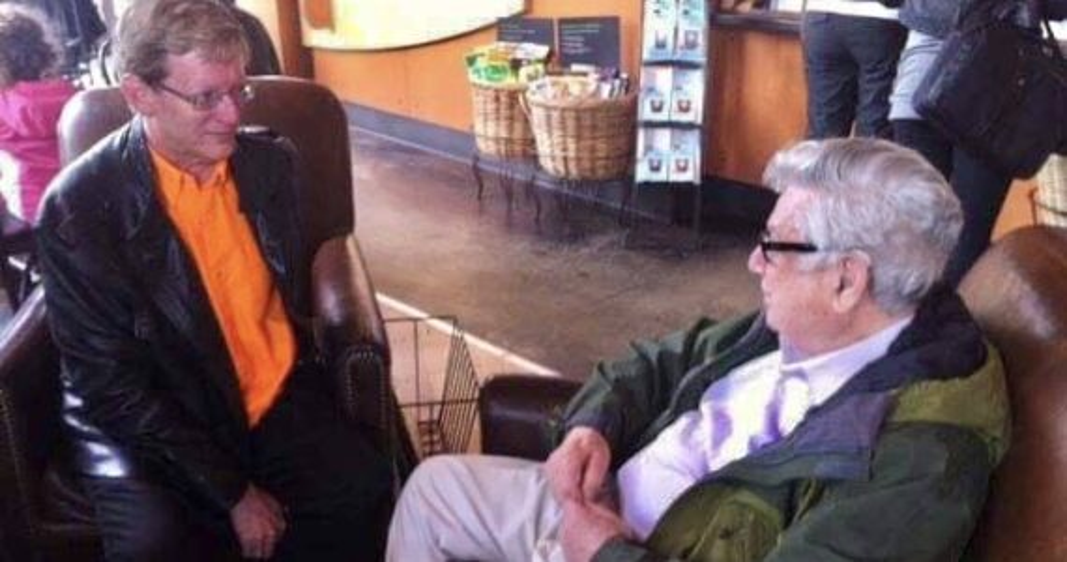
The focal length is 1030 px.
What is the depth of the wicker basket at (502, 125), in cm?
400.8
